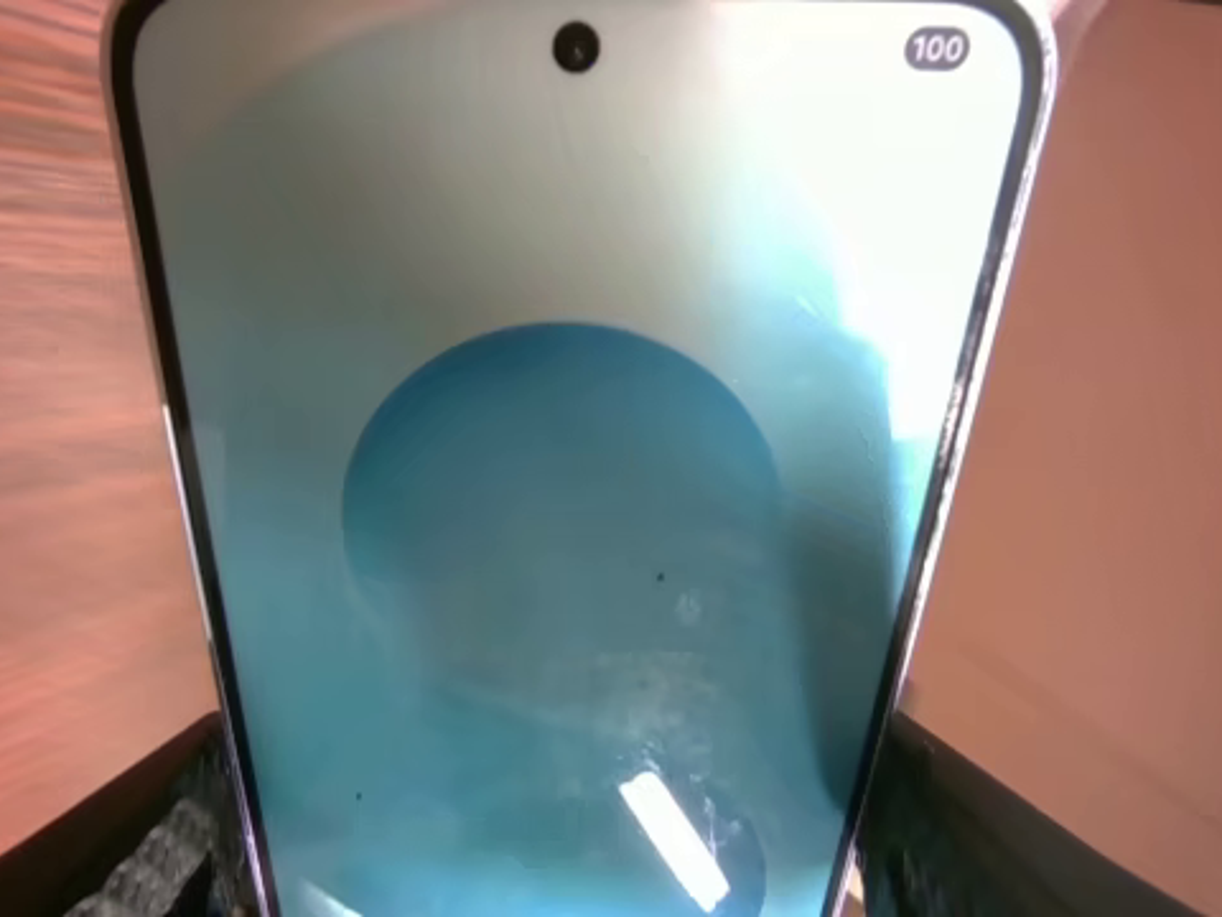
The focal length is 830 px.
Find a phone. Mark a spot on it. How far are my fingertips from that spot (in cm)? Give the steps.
Where the fingertips would meet: pixel (540, 753), depth: about 9.5 cm
Phone: pixel (574, 245), depth: about 6.6 cm
Ahead = object depth - fingertip depth = 6.6 - 9.5 = -2.9 cm
Right of the fingertips: about 0.3 cm
Down from the fingertips: about -5.1 cm
Distance = sqrt(ahead^2 + right^2 + down^2) = sqrt((-2.9)^2 + 0.3^2 + (-5.1)^2) = 5.9 cm
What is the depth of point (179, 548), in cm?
22.2
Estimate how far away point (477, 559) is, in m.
0.076
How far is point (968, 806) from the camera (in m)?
0.069
